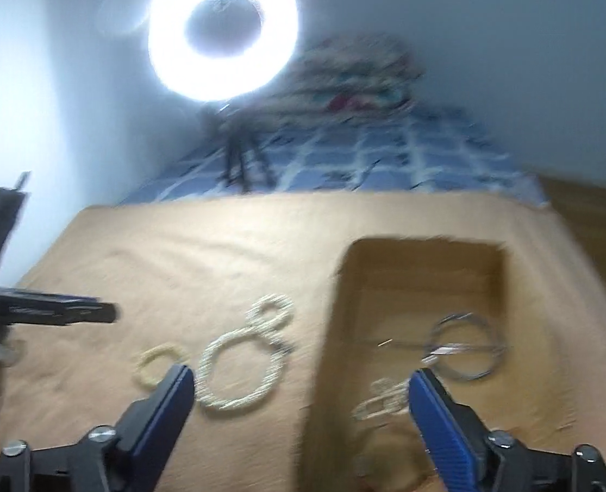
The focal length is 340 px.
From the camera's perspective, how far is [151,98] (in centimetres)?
88.3

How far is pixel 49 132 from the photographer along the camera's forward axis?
1.839ft

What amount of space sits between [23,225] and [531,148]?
1.980 meters

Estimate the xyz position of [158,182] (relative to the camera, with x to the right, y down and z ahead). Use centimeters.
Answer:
(-39.8, -18.2, 86.0)

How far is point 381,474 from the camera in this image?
18.7 centimetres

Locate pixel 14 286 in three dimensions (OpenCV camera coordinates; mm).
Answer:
(-572, 63, 481)

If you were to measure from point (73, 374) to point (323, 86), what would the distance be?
1.060 metres

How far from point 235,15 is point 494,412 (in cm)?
67.5

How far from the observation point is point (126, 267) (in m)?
0.473

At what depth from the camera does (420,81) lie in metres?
1.349

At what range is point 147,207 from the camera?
0.664 meters

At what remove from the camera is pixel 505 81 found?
4.023 feet

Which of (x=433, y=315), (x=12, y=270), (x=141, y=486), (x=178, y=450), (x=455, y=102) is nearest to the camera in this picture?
(x=141, y=486)

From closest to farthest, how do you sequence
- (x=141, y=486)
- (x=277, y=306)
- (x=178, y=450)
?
1. (x=141, y=486)
2. (x=178, y=450)
3. (x=277, y=306)

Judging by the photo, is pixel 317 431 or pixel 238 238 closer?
pixel 317 431

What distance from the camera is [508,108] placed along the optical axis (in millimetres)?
1295

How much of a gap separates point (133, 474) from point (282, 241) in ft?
1.381

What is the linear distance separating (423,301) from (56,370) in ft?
1.420

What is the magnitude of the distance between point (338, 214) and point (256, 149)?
250 mm

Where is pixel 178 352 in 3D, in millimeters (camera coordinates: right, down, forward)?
(-128, 107, 315)

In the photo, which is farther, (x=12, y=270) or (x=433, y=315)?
(x=12, y=270)

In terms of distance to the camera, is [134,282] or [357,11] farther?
[357,11]

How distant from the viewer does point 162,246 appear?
0.511m
